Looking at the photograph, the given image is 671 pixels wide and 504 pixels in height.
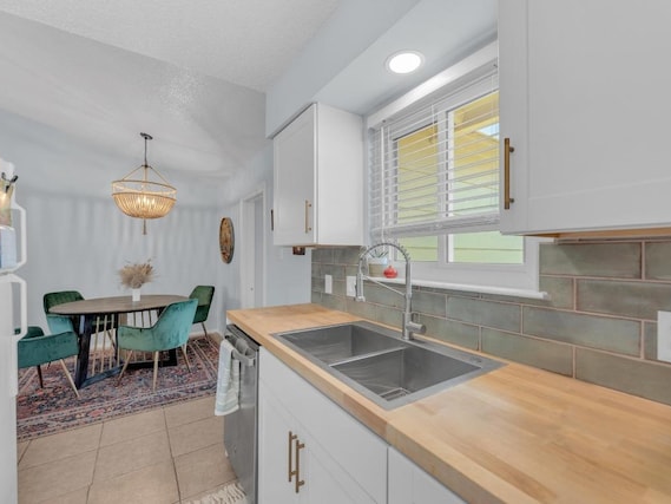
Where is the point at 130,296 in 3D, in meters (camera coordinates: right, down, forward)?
(-2.59, 0.57, 4.18)

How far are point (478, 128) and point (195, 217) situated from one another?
4747 millimetres

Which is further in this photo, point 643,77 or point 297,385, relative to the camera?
point 297,385

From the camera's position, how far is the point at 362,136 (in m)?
1.82

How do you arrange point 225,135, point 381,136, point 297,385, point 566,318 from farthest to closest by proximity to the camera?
1. point 225,135
2. point 381,136
3. point 297,385
4. point 566,318

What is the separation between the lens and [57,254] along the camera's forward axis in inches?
168

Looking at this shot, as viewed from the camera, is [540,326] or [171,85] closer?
[540,326]

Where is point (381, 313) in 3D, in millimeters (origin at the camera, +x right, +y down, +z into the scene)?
(242, 316, 1644)

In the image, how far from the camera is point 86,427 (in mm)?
2449

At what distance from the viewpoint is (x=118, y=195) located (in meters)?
3.37

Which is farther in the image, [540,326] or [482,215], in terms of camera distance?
[482,215]

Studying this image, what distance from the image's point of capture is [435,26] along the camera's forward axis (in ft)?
3.52

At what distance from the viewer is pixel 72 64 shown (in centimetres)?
235

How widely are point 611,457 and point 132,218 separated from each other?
17.6ft

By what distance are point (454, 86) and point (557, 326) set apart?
1.00 m

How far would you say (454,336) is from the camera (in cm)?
125

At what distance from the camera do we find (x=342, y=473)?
0.84 metres

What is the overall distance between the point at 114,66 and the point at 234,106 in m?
0.78

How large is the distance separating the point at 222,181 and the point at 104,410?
3397mm

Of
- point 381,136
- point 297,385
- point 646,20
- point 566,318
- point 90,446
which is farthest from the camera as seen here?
point 90,446

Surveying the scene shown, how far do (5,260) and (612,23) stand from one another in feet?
6.98

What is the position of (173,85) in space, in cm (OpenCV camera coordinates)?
(-117, -122, 239)

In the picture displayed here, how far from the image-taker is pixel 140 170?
4736 millimetres
